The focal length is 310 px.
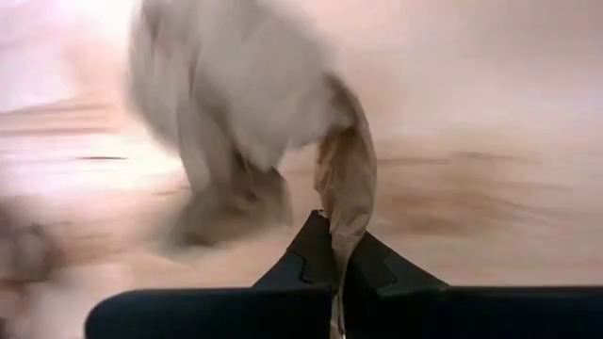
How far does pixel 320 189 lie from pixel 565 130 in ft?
0.33

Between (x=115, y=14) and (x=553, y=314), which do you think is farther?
(x=115, y=14)

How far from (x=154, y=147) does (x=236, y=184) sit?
4.5 centimetres

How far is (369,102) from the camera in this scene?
128mm

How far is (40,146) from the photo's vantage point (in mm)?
159

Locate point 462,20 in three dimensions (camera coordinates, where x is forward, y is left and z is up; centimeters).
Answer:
(11.7, -6.1, 5.9)

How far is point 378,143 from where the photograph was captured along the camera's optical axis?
13.0 centimetres

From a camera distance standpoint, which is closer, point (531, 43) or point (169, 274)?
point (531, 43)

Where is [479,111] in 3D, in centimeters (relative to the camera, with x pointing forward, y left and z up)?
(12.1, -7.0, 2.4)

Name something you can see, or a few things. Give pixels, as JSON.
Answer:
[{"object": "brown paper wad", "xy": [344, 179]}]

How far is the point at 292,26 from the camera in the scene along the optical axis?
12.7cm

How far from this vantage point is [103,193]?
15.8cm

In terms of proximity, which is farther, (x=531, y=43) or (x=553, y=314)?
(x=531, y=43)

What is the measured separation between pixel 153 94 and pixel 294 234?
0.09 m

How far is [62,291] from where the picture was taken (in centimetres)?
17.4

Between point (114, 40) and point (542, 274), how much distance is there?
0.22 m

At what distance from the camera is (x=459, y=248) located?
0.13 meters

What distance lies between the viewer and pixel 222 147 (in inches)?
5.52
